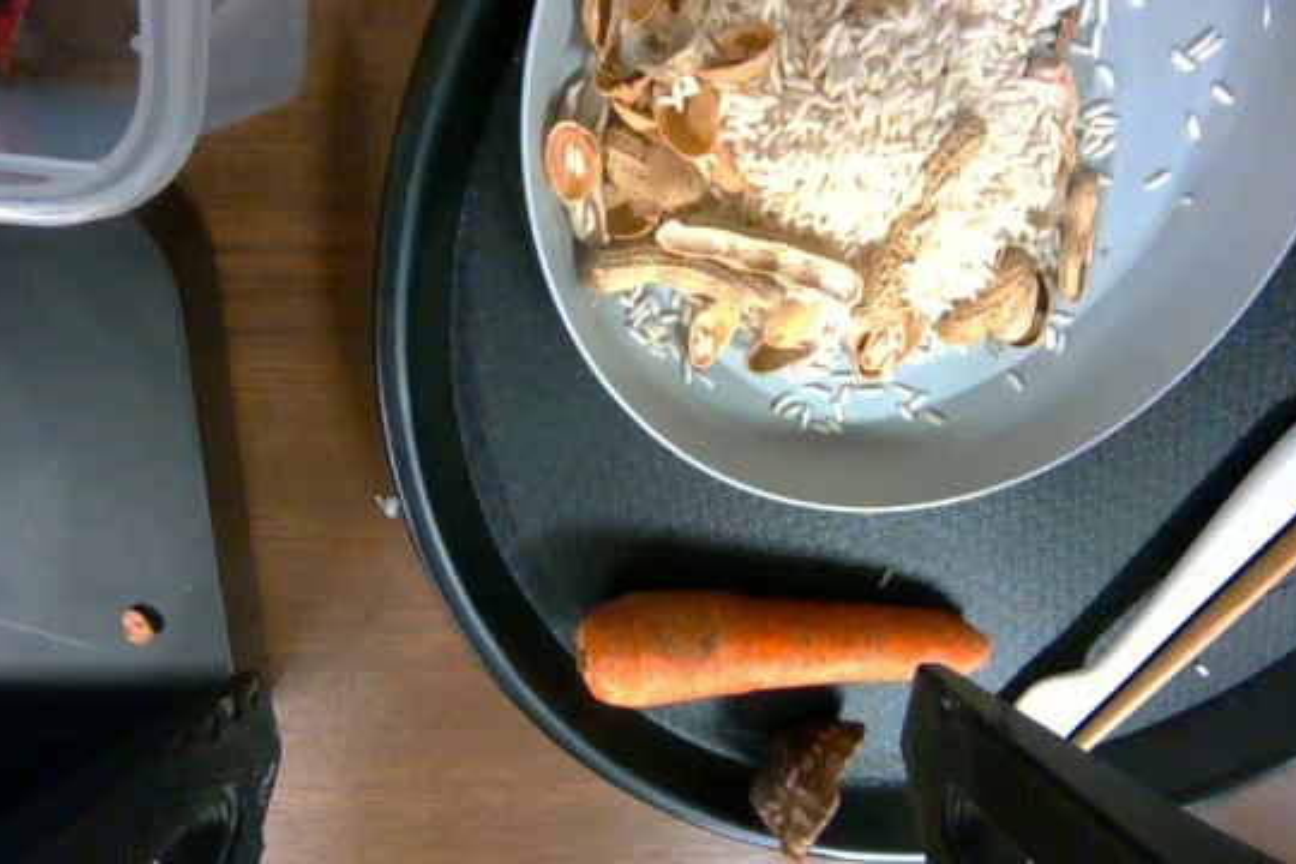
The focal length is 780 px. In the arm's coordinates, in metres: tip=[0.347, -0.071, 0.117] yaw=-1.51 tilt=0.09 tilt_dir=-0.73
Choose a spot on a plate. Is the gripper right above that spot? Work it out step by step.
Plate: at (1189, 260)
Spot straight below the gripper: (564, 385)
Error right in the picture ≈ 0.160 m
Error up in the picture ≈ 0.035 m
Picture right, in the arm's axes = (cos(yaw), sin(yaw)) = (cos(-1.51), sin(-1.51)) = (0.061, -0.998)
Picture up, in the arm's axes = (-sin(yaw), cos(yaw)) = (0.998, 0.061)
Move = error right * picture right + error up * picture up = 0.160 * (0.061, -0.998) + 0.035 * (0.998, 0.061) = (0.045, -0.158) m
Goal = tip + move = (0.347, -0.071) + (0.045, -0.158) = (0.392, -0.229) m
Distance to move = sqrt(0.045^2 + (-0.158)^2) = 0.164 m
Lined up (within 0.02 m)? 0.164 >= 0.02, so no
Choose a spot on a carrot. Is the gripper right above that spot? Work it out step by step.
Carrot: at (678, 646)
Spot straight below the gripper: (564, 385)
Error right in the picture ≈ 0.031 m
Error up in the picture ≈ -0.068 m
Picture right, in the arm's axes = (cos(yaw), sin(yaw)) = (cos(-1.51), sin(-1.51)) = (0.061, -0.998)
Picture up, in the arm's axes = (-sin(yaw), cos(yaw)) = (0.998, 0.061)
Move = error right * picture right + error up * picture up = 0.031 * (0.061, -0.998) + (-0.068) * (0.998, 0.061) = (-0.066, -0.035) m
Goal = tip + move = (0.347, -0.071) + (-0.066, -0.035) = (0.281, -0.106) m
Distance to move = sqrt((-0.066)^2 + (-0.035)^2) = 0.075 m
Lined up (within 0.02 m)? 0.075 >= 0.02, so no
